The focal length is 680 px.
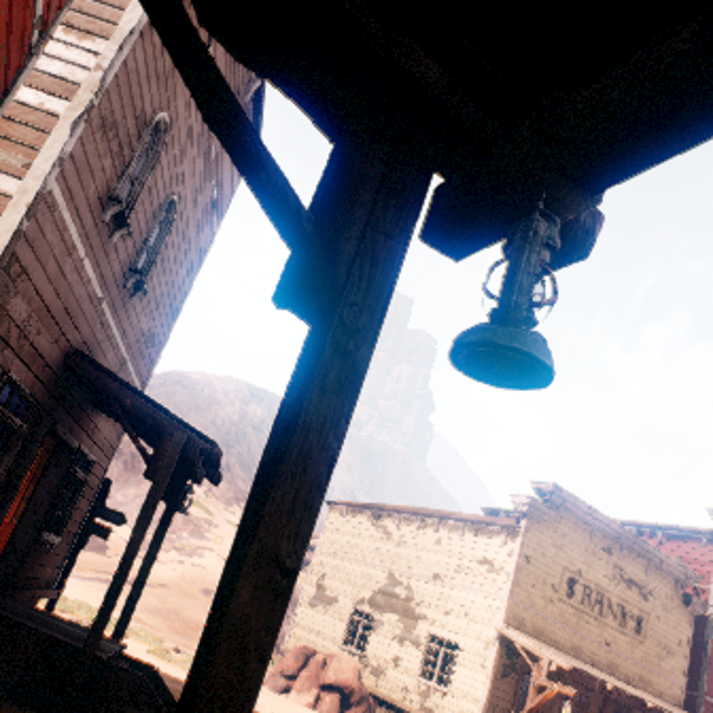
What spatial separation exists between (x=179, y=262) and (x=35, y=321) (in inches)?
227

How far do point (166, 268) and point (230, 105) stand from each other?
1044 centimetres

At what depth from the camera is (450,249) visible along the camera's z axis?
85.8 inches

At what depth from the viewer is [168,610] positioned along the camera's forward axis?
30.3 m

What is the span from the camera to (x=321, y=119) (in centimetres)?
208

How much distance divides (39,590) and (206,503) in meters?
43.0

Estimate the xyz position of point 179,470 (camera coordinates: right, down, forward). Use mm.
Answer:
(-2799, 1764, 10362)

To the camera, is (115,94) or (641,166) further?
(115,94)

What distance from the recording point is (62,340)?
26.5 feet

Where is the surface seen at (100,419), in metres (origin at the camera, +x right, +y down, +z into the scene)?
(-4.37, 1.06, 11.08)

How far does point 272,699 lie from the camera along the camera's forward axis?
19.4 m

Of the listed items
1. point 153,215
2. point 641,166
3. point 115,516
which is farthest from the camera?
point 115,516

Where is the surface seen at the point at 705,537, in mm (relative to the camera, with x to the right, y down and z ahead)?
(13946, 7342, 30309)

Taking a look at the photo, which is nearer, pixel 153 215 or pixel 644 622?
pixel 153 215

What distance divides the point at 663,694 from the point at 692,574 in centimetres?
445

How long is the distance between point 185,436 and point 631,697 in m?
18.5

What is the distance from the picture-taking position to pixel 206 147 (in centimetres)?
1153

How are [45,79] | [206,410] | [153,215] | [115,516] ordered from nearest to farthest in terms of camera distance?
[45,79] < [153,215] < [115,516] < [206,410]

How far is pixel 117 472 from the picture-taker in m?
49.6

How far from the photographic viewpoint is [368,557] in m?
26.9

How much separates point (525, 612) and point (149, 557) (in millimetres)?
15491

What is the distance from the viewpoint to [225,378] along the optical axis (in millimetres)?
78097

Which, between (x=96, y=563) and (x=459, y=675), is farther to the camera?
(x=96, y=563)
